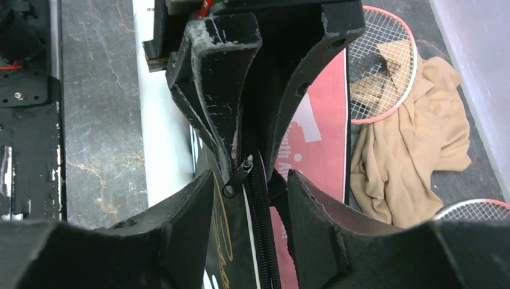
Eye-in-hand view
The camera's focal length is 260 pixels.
Am I, at my fingertips, closer than 70 centimeters to the thin pink racket at column 383, row 52? yes
Tell me whether the jaws would still fall short of the pink cover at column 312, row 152 once pushed 7 centimeters along their axis. yes
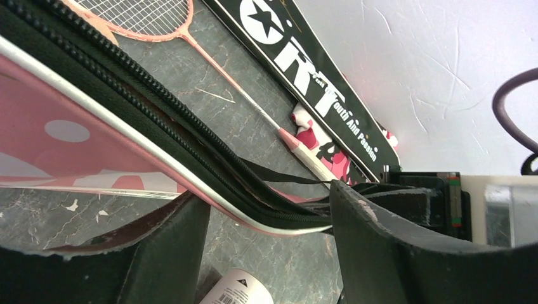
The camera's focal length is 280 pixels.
Am I, at my fingertips, closer than 10 centimeters to the thin pink racket? no
Tell me whether the jaws would still fall short of the black cover at column 266, row 23 once pushed 20 centimeters along their axis. yes
